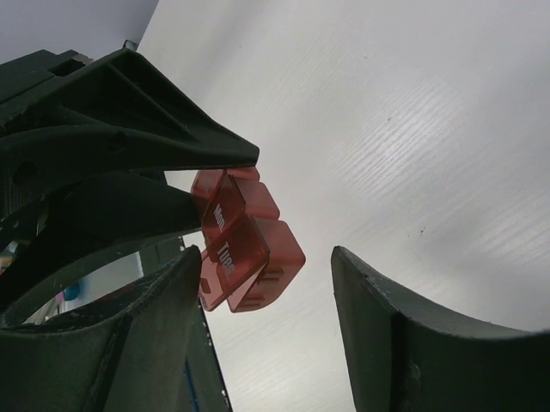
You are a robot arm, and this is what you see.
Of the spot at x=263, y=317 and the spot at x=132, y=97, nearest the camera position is the spot at x=132, y=97.
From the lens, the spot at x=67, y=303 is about 79.5 cm away.
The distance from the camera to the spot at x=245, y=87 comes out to 38.7 cm.
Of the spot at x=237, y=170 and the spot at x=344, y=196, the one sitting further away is the spot at x=344, y=196.
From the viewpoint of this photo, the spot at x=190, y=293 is 12.5 cm away.
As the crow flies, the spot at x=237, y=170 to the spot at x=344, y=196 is 13.1 cm.
